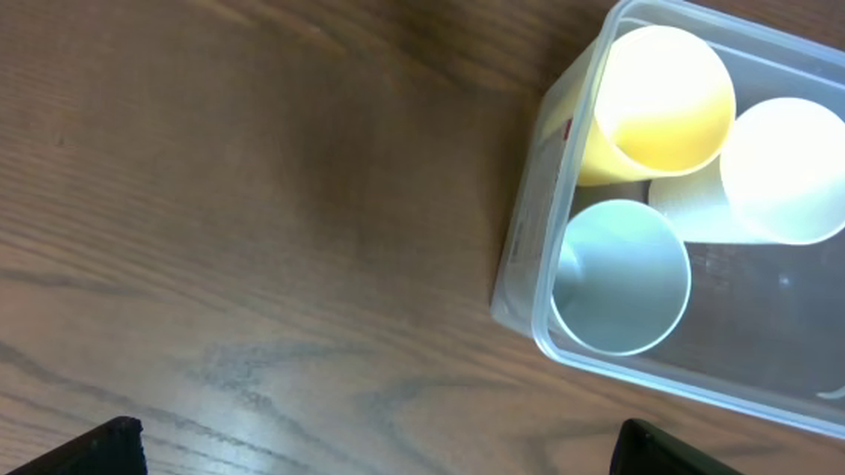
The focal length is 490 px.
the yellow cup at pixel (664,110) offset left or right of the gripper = 16.3 centimetres right
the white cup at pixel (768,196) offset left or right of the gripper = 20.6 centimetres right
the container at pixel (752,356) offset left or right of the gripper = 26.7 centimetres right
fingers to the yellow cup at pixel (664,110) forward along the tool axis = 21.2 centimetres
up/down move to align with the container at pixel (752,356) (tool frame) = 13.1 centimetres down
